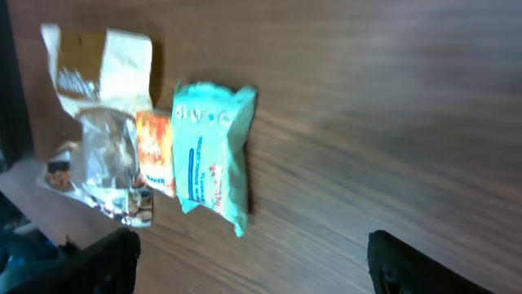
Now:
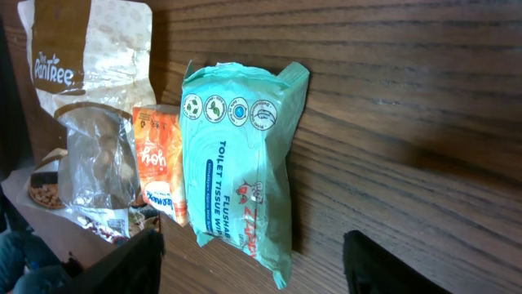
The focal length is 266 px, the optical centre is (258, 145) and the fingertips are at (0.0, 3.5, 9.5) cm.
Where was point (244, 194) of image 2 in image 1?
[214, 171]
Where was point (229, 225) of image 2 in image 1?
[204, 192]
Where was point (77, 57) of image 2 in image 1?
[95, 74]
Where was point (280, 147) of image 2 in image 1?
[237, 140]
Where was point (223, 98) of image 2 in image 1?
[201, 107]
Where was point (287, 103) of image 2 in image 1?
[240, 112]
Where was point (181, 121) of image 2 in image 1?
[172, 122]
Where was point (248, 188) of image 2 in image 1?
[216, 166]
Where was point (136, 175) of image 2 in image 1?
[135, 163]
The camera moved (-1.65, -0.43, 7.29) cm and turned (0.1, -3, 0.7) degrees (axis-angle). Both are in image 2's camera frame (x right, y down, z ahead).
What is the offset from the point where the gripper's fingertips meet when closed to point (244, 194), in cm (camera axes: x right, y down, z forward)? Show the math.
In image 1: (214, 171)
Lens distortion: small
Without the rotation = (214, 171) rotated by (-0.1, 3, -0.7) degrees = (229, 172)
Shift in y = 172 − 194 = -22 px
Pixels from centre = 172 − 145 = 27 px
Depth = (focal length × move down − pixels from centre × move ahead) / shift = (266 × (-0.43) − 27 × 7.29) / (-22) = (-114.38 − 196.83) / (-22) = -311.21 / (-22) = 14.1 cm
Right of the camera = (x − centre x) × depth / focal length = (244 − 258) × 14.1 / 266 = -0.7 cm
Down from the camera = (y − centre y) × depth / focal length = (194 − 145) × 14.1 / 266 = 2.6 cm
From the fingertips = (right, down, depth) − fingertips = (-0.7, 2.6, 14.1) − (0.0, 3.5, 9.5) = (-0.7, -0.9, 4.6) cm
Would the fingertips close on that exact spot? no
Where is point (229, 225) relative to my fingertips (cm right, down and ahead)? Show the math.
In image 1: (204, 192)
Lens distortion: small
Without the rotation = (204, 192) rotated by (-0.1, 3, -0.7) degrees = (219, 193)
Shift in y = 193 − 225 = -32 px
Pixels from centre = 193 − 145 = 48 px
Depth = (focal length × move down − pixels from centre × move ahead) / shift = (266 × (-0.43) − 48 × 7.29) / (-32) = (-114.38 − 349.92) / (-32) = -464.3 / (-32) = 14.5 cm
Right of the camera = (x − centre x) × depth / focal length = (229 − 258) × 14.5 / 266 = -1.6 cm
Down from the camera = (y − centre y) × depth / focal length = (225 − 145) × 14.5 / 266 = 4.4 cm
From the fingertips = (right, down, depth) − fingertips = (-1.6, 4.4, 14.5) − (0.0, 3.5, 9.5) = (-1.6, 0.9, 5.0) cm
Would the fingertips close on that exact spot? no
